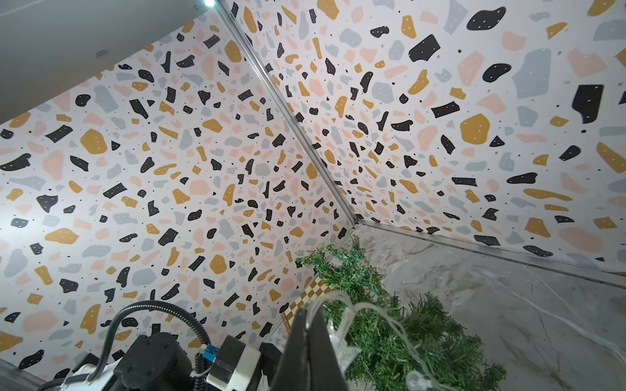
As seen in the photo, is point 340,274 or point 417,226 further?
point 417,226

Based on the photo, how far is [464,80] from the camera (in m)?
0.415

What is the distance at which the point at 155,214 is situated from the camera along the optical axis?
0.700m

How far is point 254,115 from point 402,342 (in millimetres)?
782

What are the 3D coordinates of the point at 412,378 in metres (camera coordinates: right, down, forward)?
(0.115, 0.189, 0.241)

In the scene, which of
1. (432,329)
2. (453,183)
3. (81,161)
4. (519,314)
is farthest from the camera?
(81,161)

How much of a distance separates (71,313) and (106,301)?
0.076 metres

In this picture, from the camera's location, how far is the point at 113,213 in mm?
650

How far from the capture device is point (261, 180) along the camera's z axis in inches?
33.71

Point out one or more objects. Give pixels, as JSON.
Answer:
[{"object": "string light", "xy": [365, 304]}]

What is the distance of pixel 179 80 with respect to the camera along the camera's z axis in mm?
713

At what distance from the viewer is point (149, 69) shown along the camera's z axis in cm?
67.6

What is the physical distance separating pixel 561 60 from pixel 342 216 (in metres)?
0.807

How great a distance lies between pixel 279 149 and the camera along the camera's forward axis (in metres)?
0.880

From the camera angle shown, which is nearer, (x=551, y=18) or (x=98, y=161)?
(x=551, y=18)

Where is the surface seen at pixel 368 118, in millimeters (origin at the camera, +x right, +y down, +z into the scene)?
(172, -204, 629)

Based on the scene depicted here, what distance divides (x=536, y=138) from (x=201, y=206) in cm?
87.4

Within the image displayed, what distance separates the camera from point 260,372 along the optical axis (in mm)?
279
